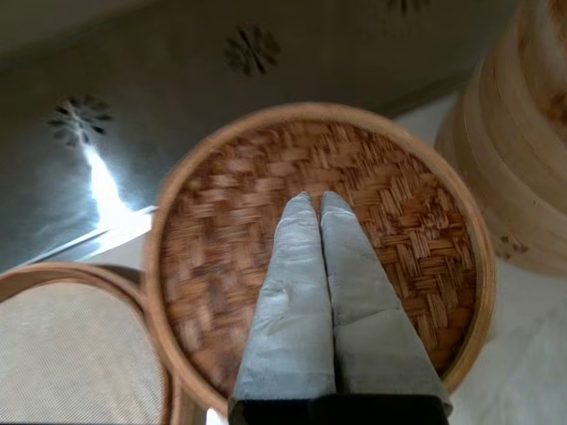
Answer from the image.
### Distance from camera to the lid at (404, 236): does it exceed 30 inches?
No

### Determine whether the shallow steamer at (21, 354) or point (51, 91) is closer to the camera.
shallow steamer at (21, 354)

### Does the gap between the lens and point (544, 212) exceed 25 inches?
No

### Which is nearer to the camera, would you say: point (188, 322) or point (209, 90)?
point (188, 322)

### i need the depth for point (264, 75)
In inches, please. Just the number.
22.5

